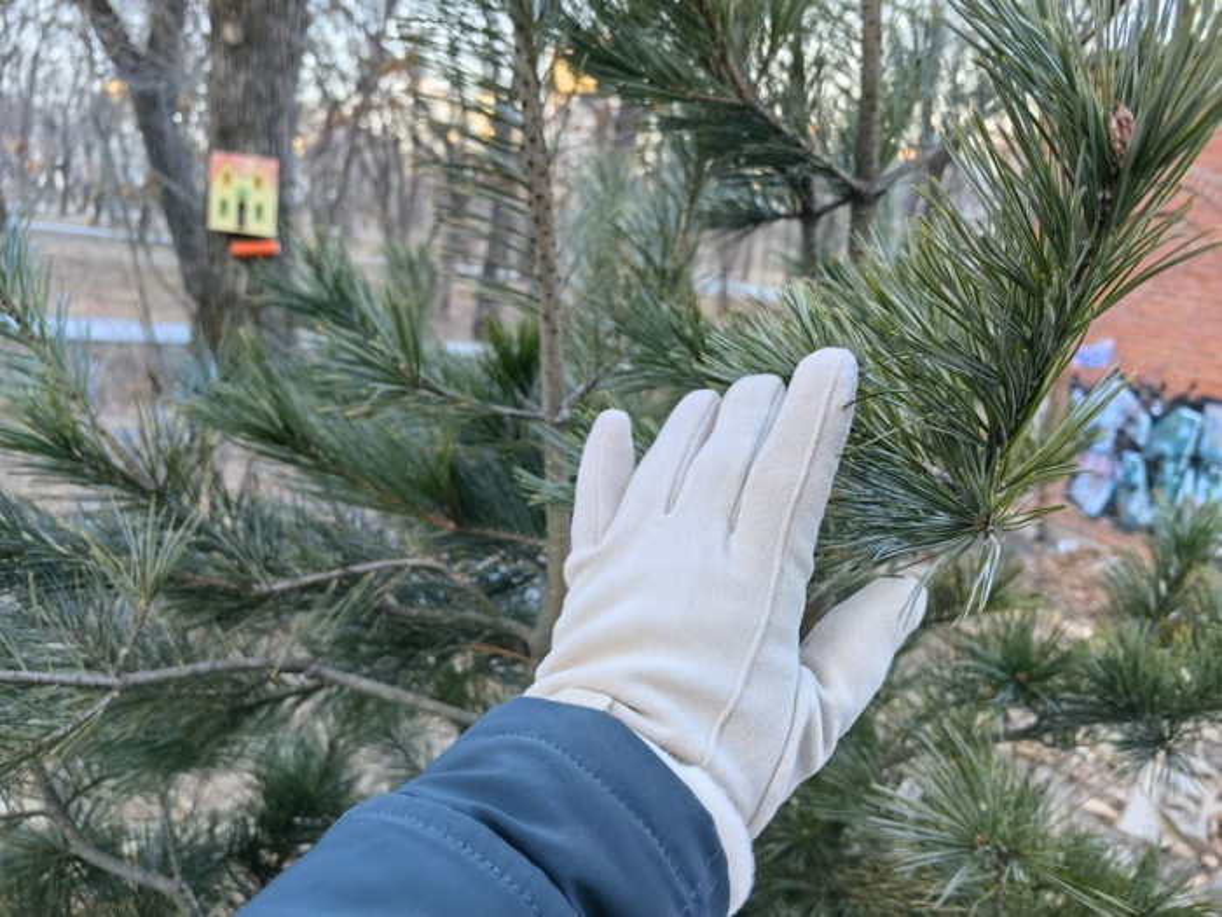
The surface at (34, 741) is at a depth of 51.1 cm.
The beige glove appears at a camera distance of 47.1 cm.
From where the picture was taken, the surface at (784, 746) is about 47.4 cm away.
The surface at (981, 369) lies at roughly 39.2 cm from the camera.
